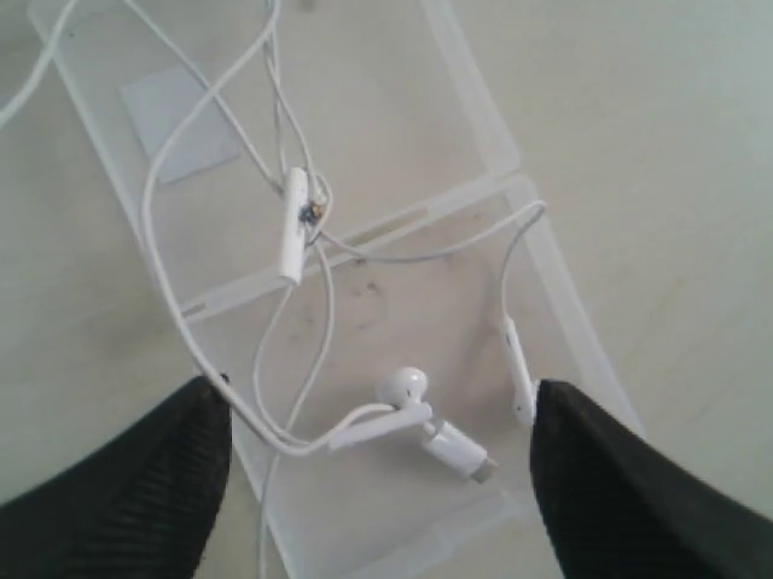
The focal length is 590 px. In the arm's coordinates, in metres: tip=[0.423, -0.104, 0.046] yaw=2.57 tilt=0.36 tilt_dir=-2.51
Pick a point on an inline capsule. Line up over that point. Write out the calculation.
Inline capsule: at (292, 222)
Spot straight below the gripper: (360, 360)
Error right in the picture ≈ -0.021 m
Error up in the picture ≈ 0.041 m
Picture right, in the arm's axes = (cos(yaw), sin(yaw)) = (cos(2.57), sin(2.57)) = (-0.841, 0.541)
Picture up, in the arm's axes = (-sin(yaw), cos(yaw)) = (-0.541, -0.841)
Move = error right · picture right + error up · picture up = -0.021 · (-0.841, 0.541) + 0.041 · (-0.541, -0.841) = (-0.005, -0.046) m
Target = tip + move = (0.423, -0.104) + (-0.005, -0.046) = (0.418, -0.150) m
Length of the move = √((-0.005)² + (-0.046)²) = 0.046 m
Lined up already (within 0.02 m)? 0.046 ≥ 0.02, so no
